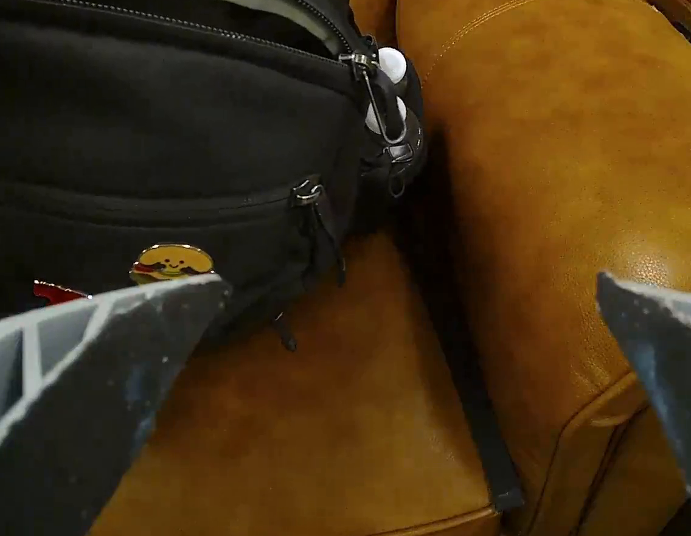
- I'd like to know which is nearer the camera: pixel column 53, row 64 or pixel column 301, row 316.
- Pixel column 53, row 64
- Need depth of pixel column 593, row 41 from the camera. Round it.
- About 43 cm
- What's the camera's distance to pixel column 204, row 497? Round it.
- About 42 cm
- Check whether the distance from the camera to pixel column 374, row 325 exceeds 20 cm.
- Yep
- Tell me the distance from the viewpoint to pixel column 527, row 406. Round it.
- About 37 cm
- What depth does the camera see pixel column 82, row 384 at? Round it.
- About 8 cm
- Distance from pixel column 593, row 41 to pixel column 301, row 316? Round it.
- About 32 cm
